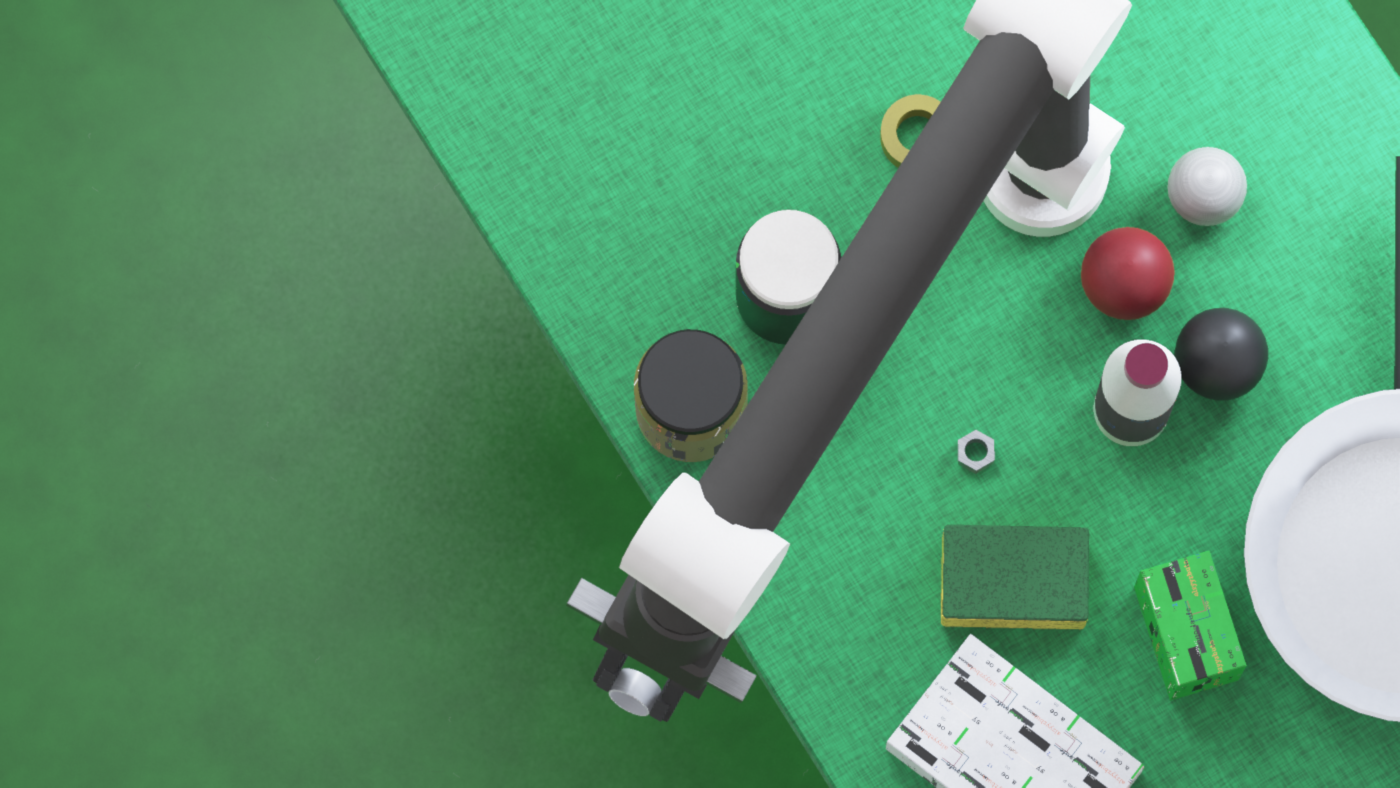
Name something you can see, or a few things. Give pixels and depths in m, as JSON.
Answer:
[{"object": "ball", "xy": [1207, 186], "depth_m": 3.982}]

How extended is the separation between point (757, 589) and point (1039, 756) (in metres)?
0.521

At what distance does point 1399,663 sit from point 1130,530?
0.213m

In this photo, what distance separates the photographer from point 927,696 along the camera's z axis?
154.57 inches

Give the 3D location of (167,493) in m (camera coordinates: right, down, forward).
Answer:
(-0.466, 0.087, 4.878)

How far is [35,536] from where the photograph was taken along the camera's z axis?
4.871m

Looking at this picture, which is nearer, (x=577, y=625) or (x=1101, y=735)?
(x=1101, y=735)

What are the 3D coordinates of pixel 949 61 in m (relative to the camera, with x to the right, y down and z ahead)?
(0.182, -0.242, 4.060)

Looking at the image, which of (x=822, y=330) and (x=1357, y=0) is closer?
(x=822, y=330)

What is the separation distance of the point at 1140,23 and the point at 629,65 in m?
0.374

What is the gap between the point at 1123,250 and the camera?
396.3 cm

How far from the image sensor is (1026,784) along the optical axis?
391.3cm

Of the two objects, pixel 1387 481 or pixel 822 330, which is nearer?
pixel 822 330

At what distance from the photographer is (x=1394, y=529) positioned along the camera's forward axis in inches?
156.77

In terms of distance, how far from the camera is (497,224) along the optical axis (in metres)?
4.037

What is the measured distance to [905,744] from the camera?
3919 mm

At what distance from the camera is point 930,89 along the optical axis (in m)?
4.056

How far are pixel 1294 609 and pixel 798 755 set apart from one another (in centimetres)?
93.4
